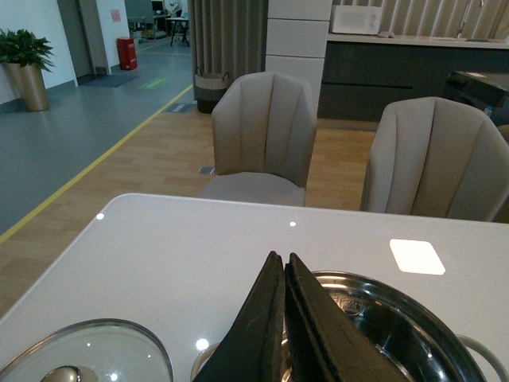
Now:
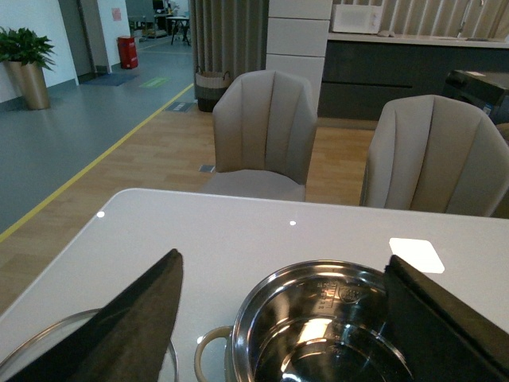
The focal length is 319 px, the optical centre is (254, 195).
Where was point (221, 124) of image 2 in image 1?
[220, 126]
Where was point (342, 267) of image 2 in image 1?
[344, 279]
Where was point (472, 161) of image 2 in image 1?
[473, 164]
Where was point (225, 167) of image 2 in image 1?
[224, 170]
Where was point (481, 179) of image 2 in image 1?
[483, 182]
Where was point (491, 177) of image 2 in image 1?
[493, 180]
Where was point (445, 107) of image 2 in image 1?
[447, 109]
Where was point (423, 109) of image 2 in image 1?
[424, 111]
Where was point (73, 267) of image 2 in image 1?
[69, 274]
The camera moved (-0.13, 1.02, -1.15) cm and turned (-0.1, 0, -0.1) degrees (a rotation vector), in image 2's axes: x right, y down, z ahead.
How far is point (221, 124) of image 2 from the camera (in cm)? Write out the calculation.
Same point in image 1: (220, 126)
Lens distortion: small
With the camera's turn undone = (220, 126) rotated by (0.1, 0, 0.1) degrees = (220, 125)
Disparity in x = 220 - 221 = -1 px, too small to triangulate
Depth by eye ≈ 144.7 cm
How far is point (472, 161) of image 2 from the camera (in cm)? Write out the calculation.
Same point in image 1: (473, 164)
Lens distortion: small
With the camera's turn undone = (473, 164) rotated by (0.1, 0, 0.1) degrees = (473, 164)
Disparity in y = 164 - 161 = 3 px, too small to triangulate
Depth by eye ≈ 110.1 cm
